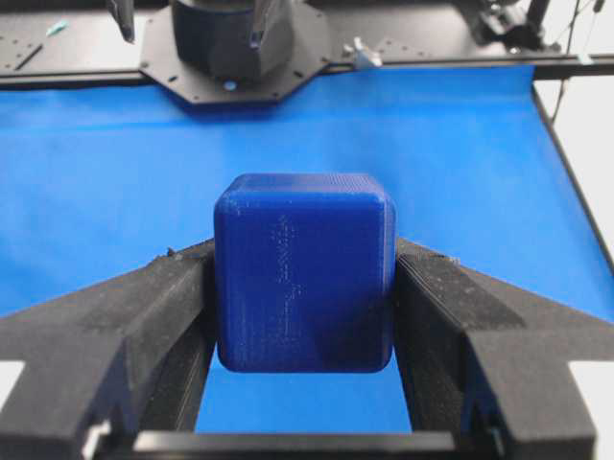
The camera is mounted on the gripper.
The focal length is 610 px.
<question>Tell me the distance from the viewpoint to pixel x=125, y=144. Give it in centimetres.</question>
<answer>Roughly 59.5 cm from the viewpoint.</answer>
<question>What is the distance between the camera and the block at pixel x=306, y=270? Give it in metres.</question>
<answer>Estimated at 0.130 m.</answer>
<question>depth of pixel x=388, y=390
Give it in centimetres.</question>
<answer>Somewhere near 45.4 cm.</answer>
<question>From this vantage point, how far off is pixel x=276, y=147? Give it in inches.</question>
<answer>The camera is 23.4 in from pixel x=276, y=147.</answer>
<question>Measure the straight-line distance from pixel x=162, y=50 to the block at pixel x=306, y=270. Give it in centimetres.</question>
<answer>It comes to 56.7 cm.</answer>
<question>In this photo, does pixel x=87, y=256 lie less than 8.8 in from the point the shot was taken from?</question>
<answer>no</answer>
